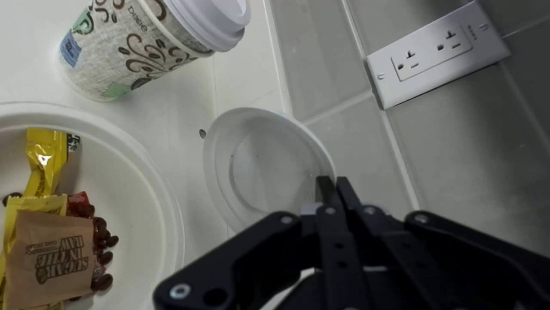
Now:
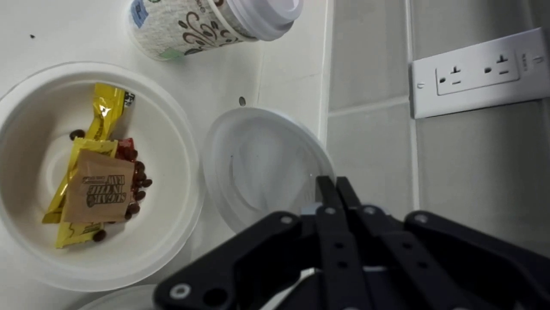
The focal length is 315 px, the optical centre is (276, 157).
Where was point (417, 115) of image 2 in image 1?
[386, 105]
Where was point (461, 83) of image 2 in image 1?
[419, 65]
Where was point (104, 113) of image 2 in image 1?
[43, 163]
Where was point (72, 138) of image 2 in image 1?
[5, 203]
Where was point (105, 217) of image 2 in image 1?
[65, 293]
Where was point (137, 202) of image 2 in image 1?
[104, 267]
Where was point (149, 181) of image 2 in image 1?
[115, 239]
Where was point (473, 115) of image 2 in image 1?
[440, 92]
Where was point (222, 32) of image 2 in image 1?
[171, 50]
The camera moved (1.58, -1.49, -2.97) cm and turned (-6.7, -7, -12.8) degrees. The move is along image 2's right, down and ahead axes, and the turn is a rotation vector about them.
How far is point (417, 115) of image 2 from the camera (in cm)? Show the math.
Same point in image 1: (386, 105)
Lens distortion: small
With the camera's turn undone = (386, 105) rotated by (6.7, 7, 12.8) degrees = (448, 95)
Disparity in x = 448 - 417 = 31 px
Pixels from centre = 448 - 276 = 172 px
Depth = (focal length · move right - pixels from centre · move ahead) / disparity = (315 · 1.58 - 172 · (-2.97)) / 31 = (497.7 - (-510.84)) / 31 = 1008.54 / 31 = 32.5 cm
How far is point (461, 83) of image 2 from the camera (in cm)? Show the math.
Same point in image 1: (419, 65)
Lens distortion: small
With the camera's turn undone = (419, 65) rotated by (6.7, 7, 12.8) degrees = (499, 58)
Disparity in x = 499 - 461 = 38 px
Pixels from centre = 499 - 276 = 223 px
Depth = (focal length · move right - pixels from centre · move ahead) / disparity = (315 · 1.58 - 223 · (-2.97)) / 38 = (497.7 - (-662.31)) / 38 = 1160.01 / 38 = 30.5 cm
